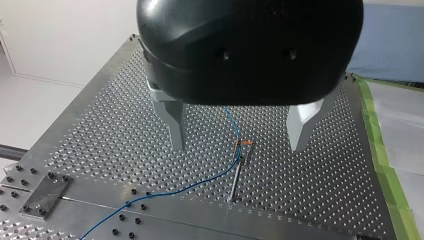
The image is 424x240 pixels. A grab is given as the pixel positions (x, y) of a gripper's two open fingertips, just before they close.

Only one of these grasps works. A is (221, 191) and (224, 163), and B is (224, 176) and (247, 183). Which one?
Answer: B

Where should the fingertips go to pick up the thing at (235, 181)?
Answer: [[228, 178], [242, 182]]

